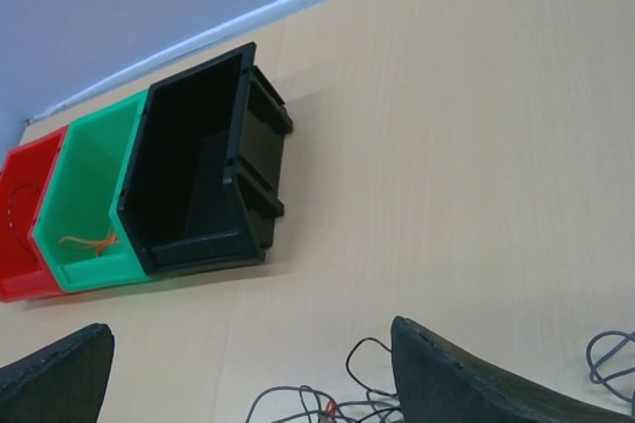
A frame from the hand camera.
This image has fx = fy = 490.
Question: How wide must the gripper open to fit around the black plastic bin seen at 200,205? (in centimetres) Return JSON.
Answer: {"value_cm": 13.1}

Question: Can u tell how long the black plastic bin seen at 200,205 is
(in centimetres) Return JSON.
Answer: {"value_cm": 18.4}

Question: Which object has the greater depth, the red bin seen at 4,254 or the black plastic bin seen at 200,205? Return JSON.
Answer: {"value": "red bin"}

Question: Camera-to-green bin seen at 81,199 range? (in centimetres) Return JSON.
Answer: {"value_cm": 51.2}

